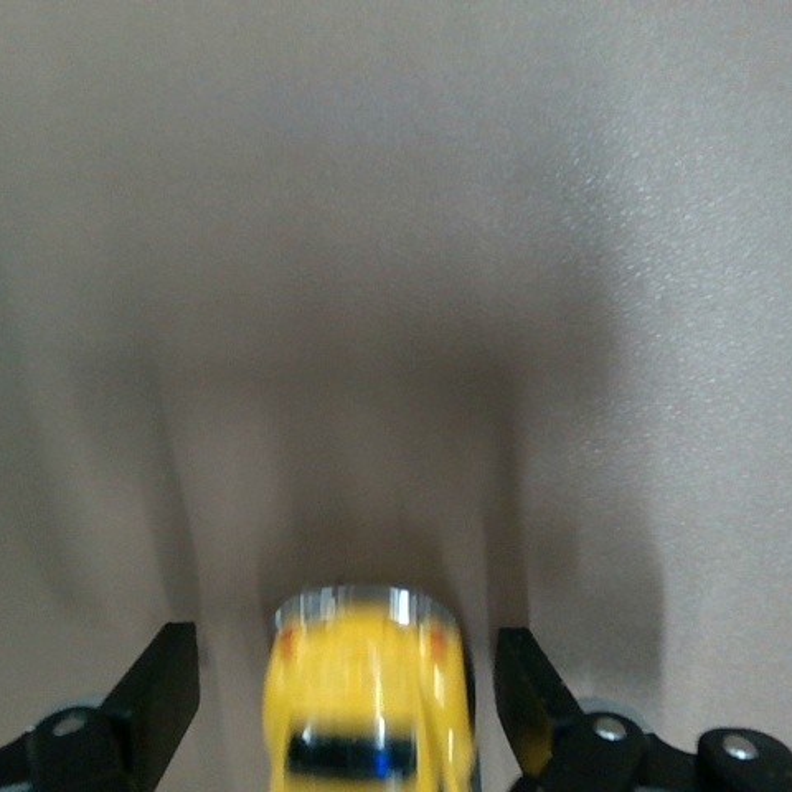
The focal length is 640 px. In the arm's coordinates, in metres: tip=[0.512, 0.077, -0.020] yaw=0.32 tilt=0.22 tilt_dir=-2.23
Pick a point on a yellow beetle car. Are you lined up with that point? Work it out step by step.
Yellow beetle car: pixel (370, 683)
Spot straight below the gripper: (347, 644)
Offset right in the image: about 0.014 m
Offset up in the image: about 0.016 m, after correcting for the viewing angle (in raw pixels, the point is below the landing spot)
Image right, in the arm's axes = (cos(yaw), sin(yaw)) = (cos(0.32), sin(0.32)) = (0.949, 0.315)
Image up, in the arm's axes = (-sin(yaw), cos(yaw)) = (-0.315, 0.949)
Move = offset right * image right + offset up * image up = 0.014 * (0.949, 0.315) + 0.016 * (-0.315, 0.949) = (0.008, 0.020) m
Goal = tip + move = (0.512, 0.077) + (0.008, 0.020) = (0.520, 0.097) m
Length of the move = sqrt(0.008^2 + 0.020^2) = 0.022 m
Lined up (within 0.02 m)? 0.022 >= 0.02, so no
